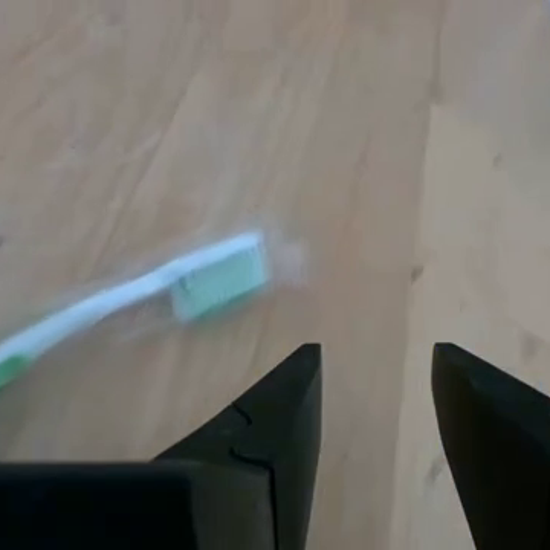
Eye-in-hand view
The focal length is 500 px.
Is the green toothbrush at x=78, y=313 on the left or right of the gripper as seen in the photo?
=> To grasp the green toothbrush at x=78, y=313, the jaws have to slide left.
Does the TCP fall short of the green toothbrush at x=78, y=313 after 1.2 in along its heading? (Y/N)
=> N
